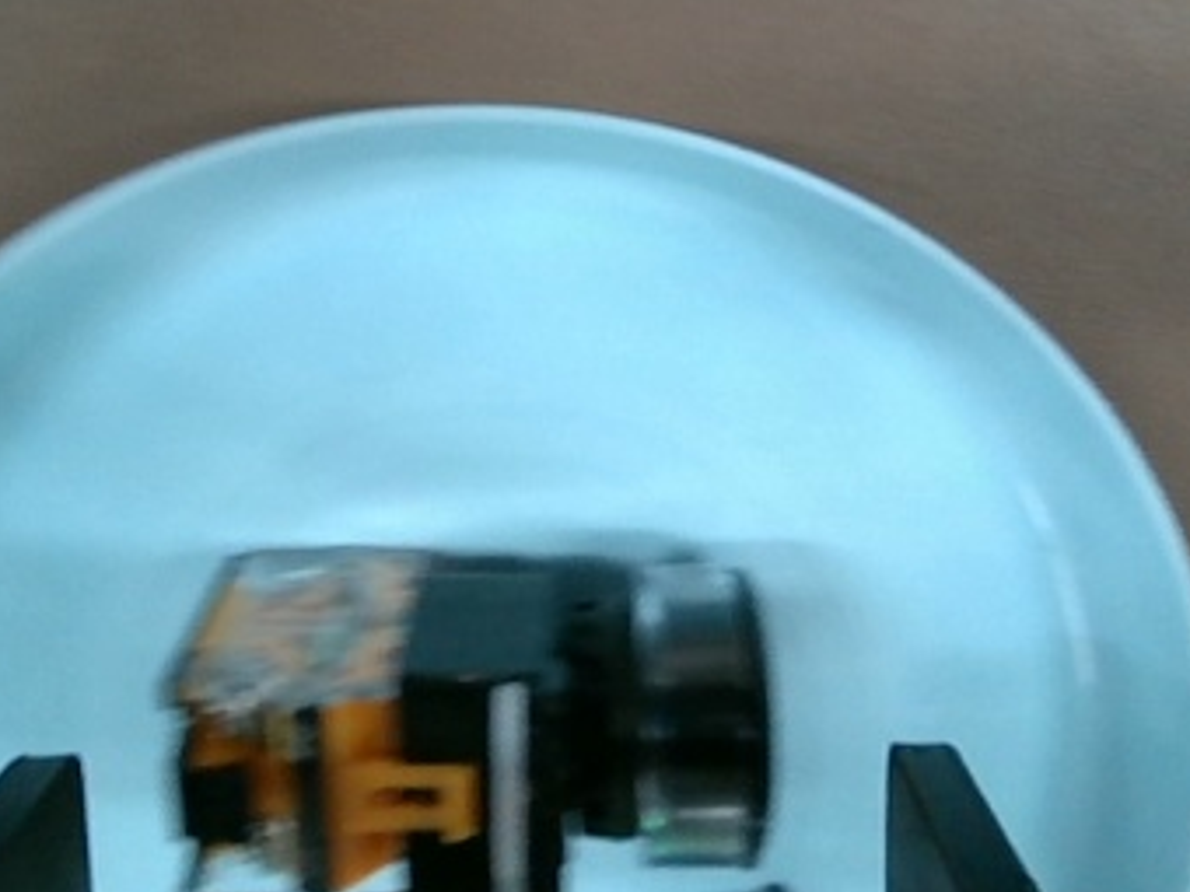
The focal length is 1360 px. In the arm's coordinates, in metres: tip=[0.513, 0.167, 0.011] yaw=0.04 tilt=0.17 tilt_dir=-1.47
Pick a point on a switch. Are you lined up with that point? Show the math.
Switch: pixel (446, 729)
Going straight down, the gripper lands at: (496, 775)
Gap right in the image ≈ -0.004 m
Gap up in the image ≈ 0.017 m
Image right, in the arm's axes = (cos(yaw), sin(yaw)) = (cos(0.04), sin(0.04)) = (0.999, 0.040)
Image up, in the arm's axes = (-sin(yaw), cos(yaw)) = (-0.040, 0.999)
Move = gap right × image right + gap up × image up = -0.004 × (0.999, 0.040) + 0.017 × (-0.040, 0.999) = (-0.005, 0.017) m
Target = tip + move = (0.513, 0.167) + (-0.005, 0.017) = (0.508, 0.184) m
Length of the move = √((-0.005)² + 0.017²) = 0.018 m
Lined up (within 0.02 m)? 0.018 < 0.02, so yes
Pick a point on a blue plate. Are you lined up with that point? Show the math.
Blue plate: pixel (502, 285)
Going straight down, the gripper lands at: (496, 775)
Gap right in the image ≈ 0.002 m
Gap up in the image ≈ 0.057 m
Image right, in the arm's axes = (cos(yaw), sin(yaw)) = (cos(0.04), sin(0.04)) = (0.999, 0.040)
Image up, in the arm's axes = (-sin(yaw), cos(yaw)) = (-0.040, 0.999)
Move = gap right × image right + gap up × image up = 0.002 × (0.999, 0.040) + 0.057 × (-0.040, 0.999) = (0.000, 0.057) m
Target = tip + move = (0.513, 0.167) + (0.000, 0.057) = (0.513, 0.224) m
Length of the move = √(0.000² + 0.057²) = 0.057 m
Lined up (within 0.02 m)? 0.057 ≥ 0.02, so no
